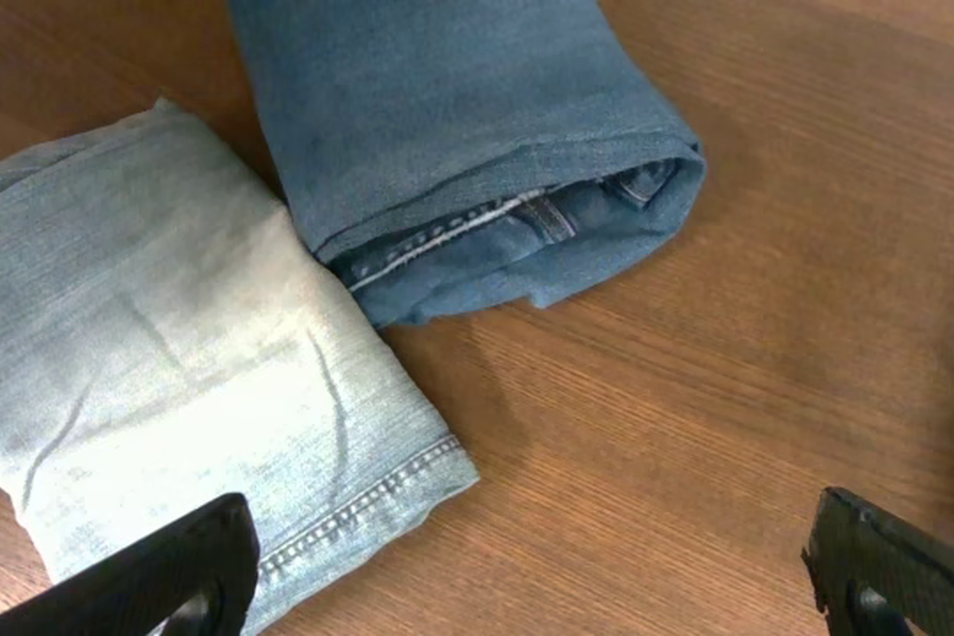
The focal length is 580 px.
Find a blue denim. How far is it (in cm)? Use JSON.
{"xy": [488, 159], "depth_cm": 25.3}
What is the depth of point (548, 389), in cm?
28.5
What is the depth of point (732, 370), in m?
0.286
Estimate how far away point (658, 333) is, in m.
0.293
